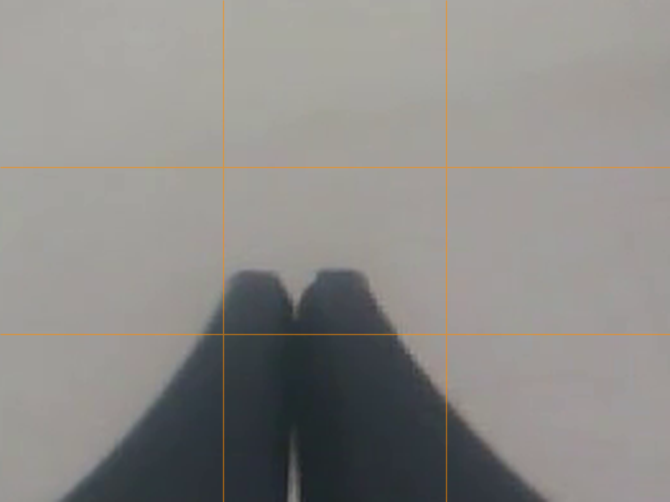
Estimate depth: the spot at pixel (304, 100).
About 491 mm.
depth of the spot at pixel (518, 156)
About 458 mm.
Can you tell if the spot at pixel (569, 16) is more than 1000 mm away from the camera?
No.
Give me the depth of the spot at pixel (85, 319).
About 409 mm.
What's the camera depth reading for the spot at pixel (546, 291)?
About 407 mm.
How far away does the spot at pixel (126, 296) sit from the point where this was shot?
About 415 mm.
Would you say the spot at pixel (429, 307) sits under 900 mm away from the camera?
Yes.
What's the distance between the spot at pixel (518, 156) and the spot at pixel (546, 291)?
About 69 mm.
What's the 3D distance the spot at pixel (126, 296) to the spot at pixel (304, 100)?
About 119 mm.
